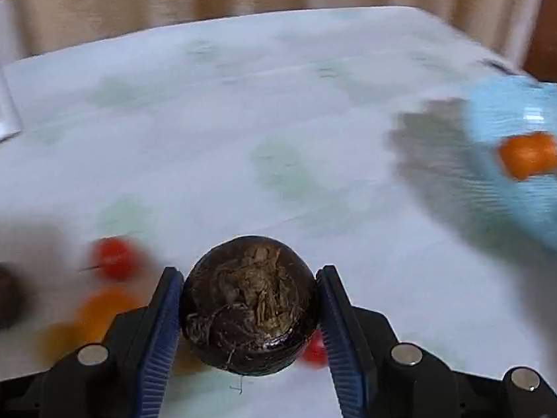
The physical width of the dark brown round fruit comes out to 0.038 m.
In this image, the depth of the dark brown round fruit is roughly 0.101 m.
